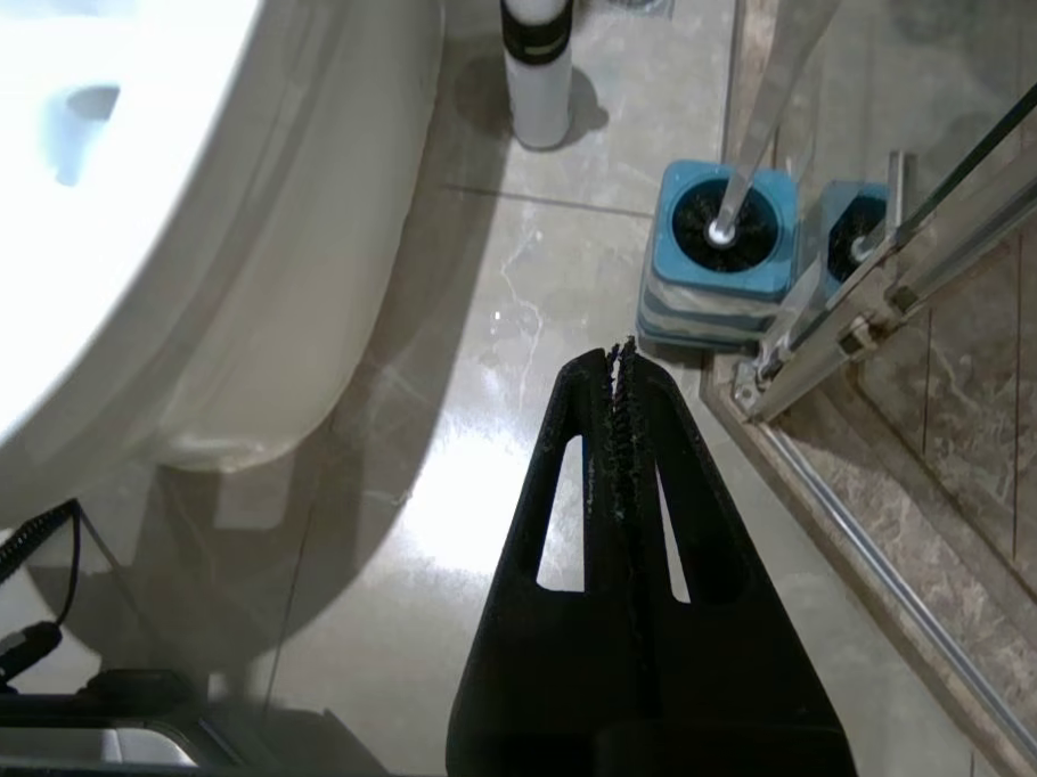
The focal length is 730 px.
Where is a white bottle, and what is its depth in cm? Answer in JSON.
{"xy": [528, 49], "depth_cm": 60.8}
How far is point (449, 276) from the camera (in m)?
0.722
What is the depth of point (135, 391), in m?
0.341
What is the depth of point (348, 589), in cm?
65.5
